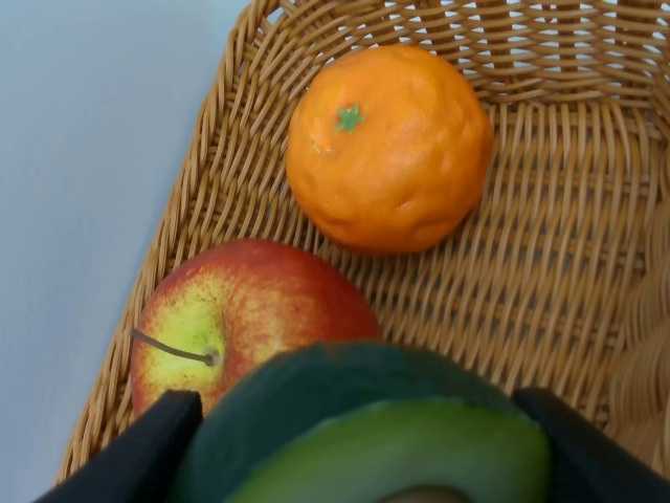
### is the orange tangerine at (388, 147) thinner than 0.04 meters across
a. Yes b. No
b

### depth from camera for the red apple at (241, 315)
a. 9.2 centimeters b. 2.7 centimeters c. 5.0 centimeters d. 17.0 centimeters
d

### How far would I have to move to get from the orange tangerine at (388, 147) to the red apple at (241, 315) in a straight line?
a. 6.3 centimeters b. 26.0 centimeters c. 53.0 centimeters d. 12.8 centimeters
a

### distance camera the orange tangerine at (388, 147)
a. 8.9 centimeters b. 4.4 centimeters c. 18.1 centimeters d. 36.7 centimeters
c

